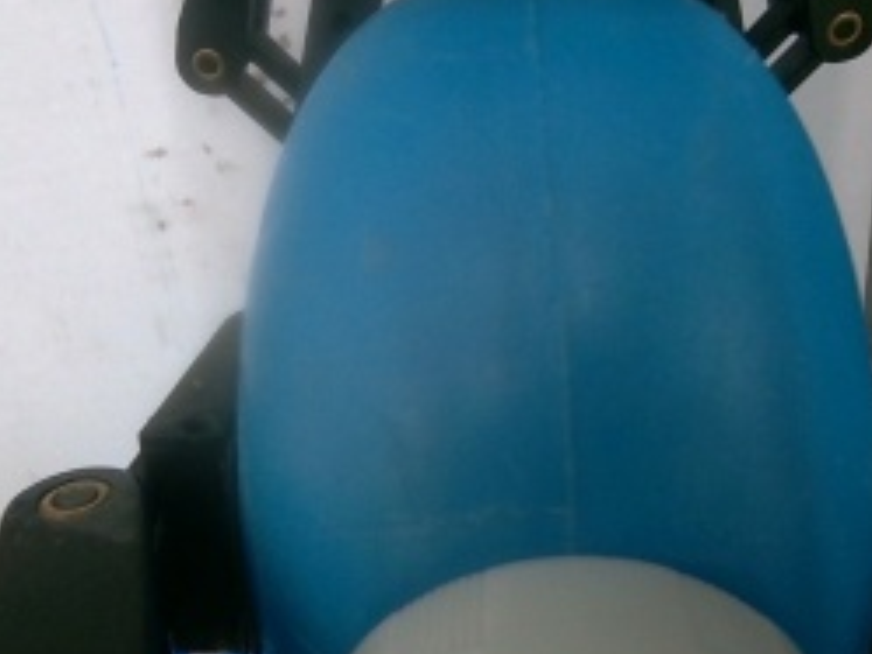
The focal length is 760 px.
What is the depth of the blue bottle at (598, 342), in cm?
7.3
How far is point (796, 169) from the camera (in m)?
0.073
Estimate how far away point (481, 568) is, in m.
0.066
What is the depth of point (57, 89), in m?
0.319
